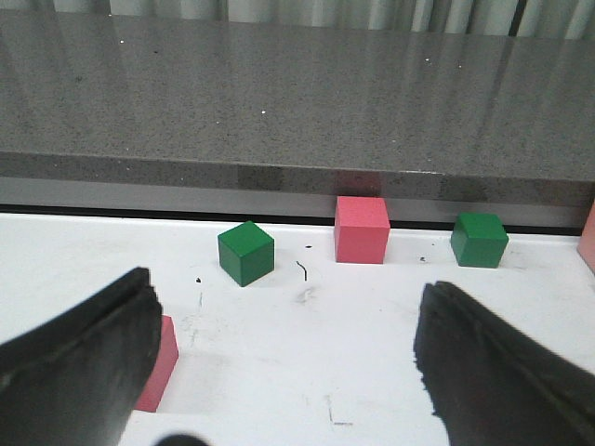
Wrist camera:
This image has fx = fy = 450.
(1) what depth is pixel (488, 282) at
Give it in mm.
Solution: 549
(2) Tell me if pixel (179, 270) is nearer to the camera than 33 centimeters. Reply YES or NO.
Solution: NO.
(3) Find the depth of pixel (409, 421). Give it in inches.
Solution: 16.0
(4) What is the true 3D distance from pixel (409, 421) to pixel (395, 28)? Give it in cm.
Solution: 93.0
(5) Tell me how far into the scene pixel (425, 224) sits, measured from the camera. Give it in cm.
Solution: 62.0
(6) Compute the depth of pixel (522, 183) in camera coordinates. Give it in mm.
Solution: 571
